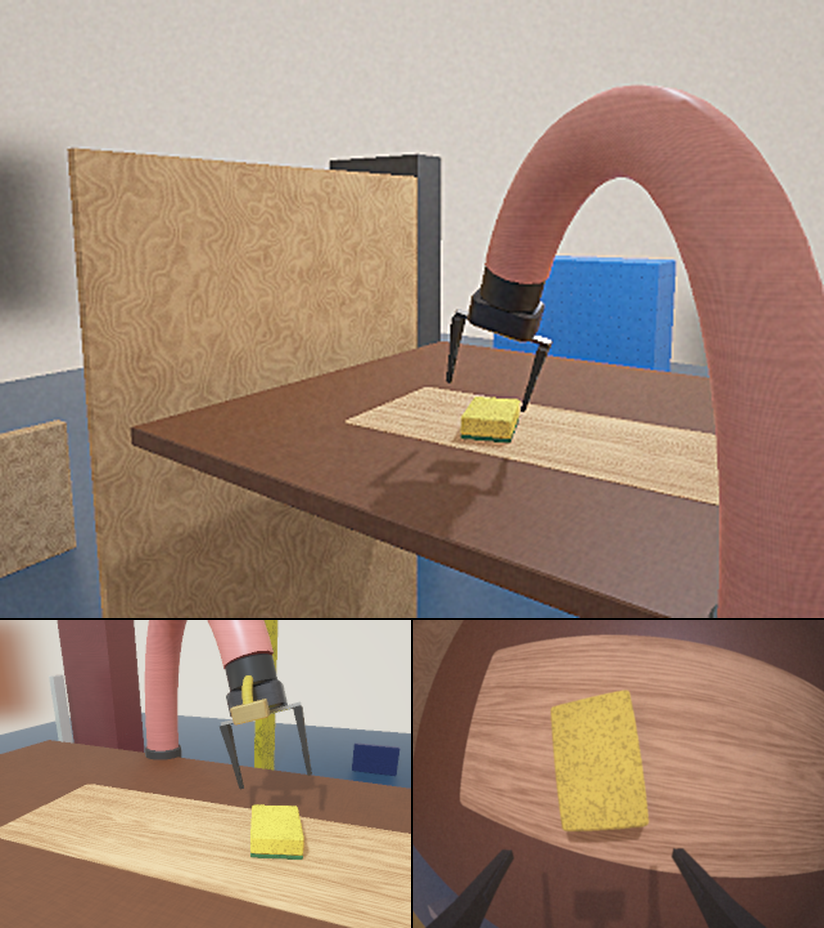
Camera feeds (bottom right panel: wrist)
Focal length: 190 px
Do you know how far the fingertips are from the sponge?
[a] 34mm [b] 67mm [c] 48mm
[b]
